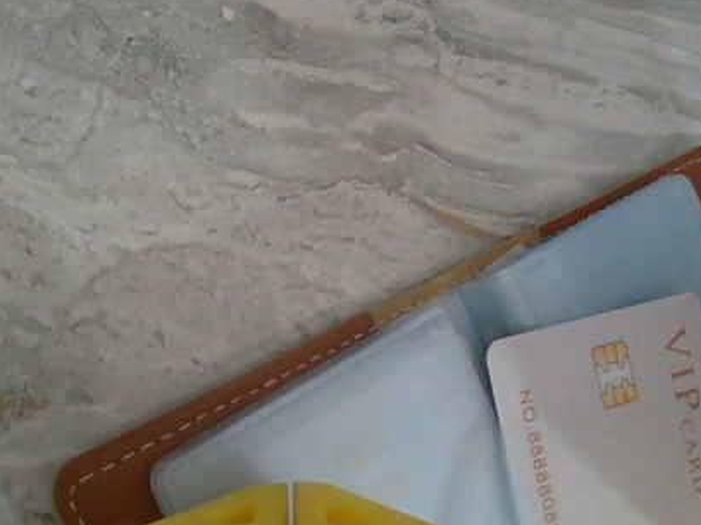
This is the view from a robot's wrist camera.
Operator: How much distance separates the camera from the open card holder at <412, 403>?
Robot: 111 mm
Operator: Estimate how far the open card holder at <412, 403> lies from the spot at pixel <627, 12> in the physical scene.
Robot: 117 mm
Operator: How far off is the spot at pixel <502, 346> from whoever took this picture?
Robot: 117 mm
Operator: checking depth order, the spot at pixel <534, 4> or the spot at pixel <350, 154> nearer the camera?
Robot: the spot at pixel <350, 154>
Operator: How distant is the spot at pixel <350, 154> from the spot at pixel <419, 160>?
Robot: 15 mm
Operator: I'm checking: the spot at pixel <434, 159> further than 320 mm from the camera?
Robot: no
Operator: Along the viewing direction, how far away is the spot at pixel <577, 352>?
Robot: 124 mm
Operator: How far from the camera would you say the spot at pixel <419, 160> is?
Robot: 133 mm
